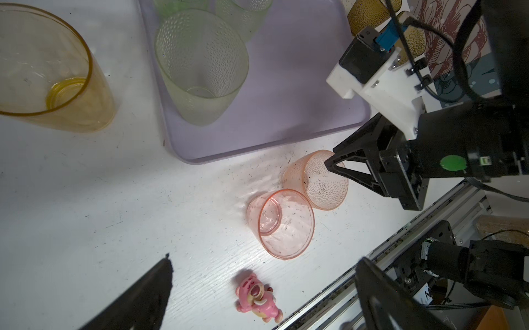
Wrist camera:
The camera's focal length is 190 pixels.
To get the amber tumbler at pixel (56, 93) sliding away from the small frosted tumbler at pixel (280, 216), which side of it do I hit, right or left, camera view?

Right

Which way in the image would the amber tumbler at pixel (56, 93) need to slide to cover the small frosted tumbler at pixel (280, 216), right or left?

Right

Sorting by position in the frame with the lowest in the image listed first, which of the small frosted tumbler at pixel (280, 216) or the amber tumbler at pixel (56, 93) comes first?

The small frosted tumbler

